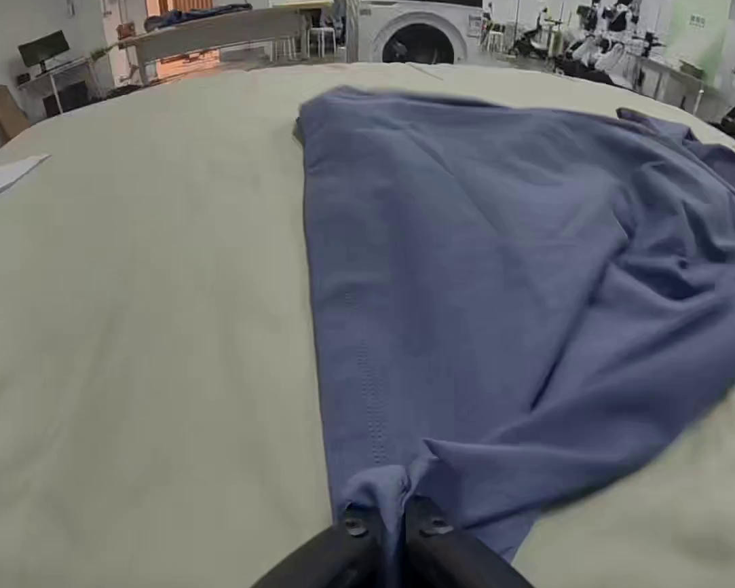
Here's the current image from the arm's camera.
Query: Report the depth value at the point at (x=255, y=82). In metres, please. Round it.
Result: about 0.6 metres
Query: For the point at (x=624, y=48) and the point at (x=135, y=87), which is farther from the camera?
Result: the point at (x=135, y=87)
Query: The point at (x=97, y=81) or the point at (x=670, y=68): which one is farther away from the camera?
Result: the point at (x=97, y=81)
